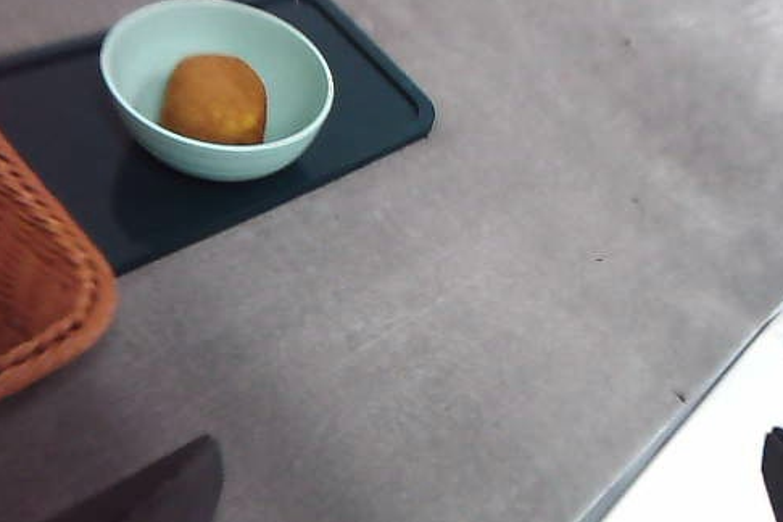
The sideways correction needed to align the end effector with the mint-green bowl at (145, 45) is 7.9 in left.
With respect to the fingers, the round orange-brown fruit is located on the left.
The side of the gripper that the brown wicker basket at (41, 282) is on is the left.
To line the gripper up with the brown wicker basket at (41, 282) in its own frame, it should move 8.0 in left and 1.8 in down.
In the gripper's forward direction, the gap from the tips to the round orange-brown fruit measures 12.2 in.
